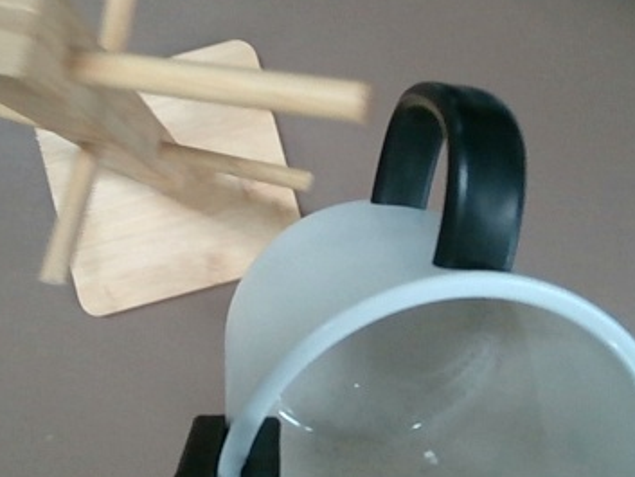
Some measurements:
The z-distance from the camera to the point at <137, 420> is 19 inches.
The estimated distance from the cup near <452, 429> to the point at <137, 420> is 12 inches.
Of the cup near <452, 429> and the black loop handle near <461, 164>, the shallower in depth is the black loop handle.
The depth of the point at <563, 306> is 5 inches.
